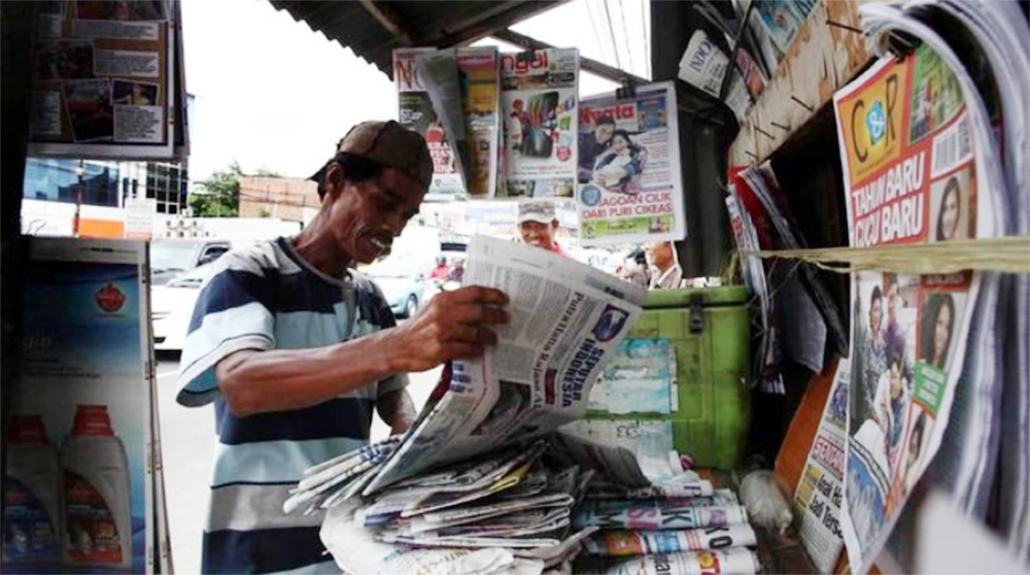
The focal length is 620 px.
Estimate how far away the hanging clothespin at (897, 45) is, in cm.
67.2
